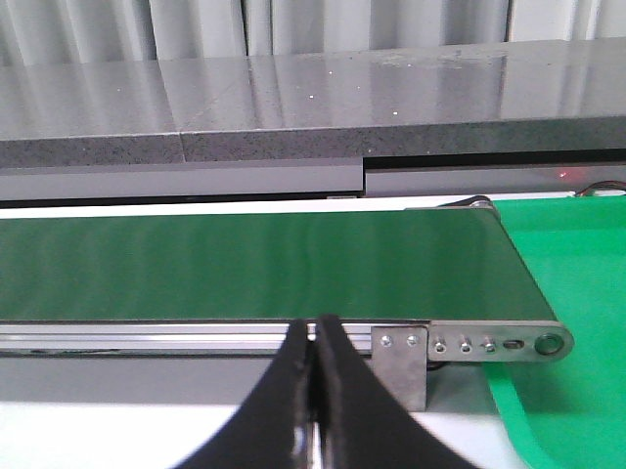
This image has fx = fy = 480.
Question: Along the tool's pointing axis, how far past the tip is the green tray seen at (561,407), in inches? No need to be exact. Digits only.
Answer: 6

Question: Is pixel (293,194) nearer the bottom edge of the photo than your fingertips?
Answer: no

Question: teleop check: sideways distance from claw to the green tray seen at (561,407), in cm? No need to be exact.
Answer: right 16

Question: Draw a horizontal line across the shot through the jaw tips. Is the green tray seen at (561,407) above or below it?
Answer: below

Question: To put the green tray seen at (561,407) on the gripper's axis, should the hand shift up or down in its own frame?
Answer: down

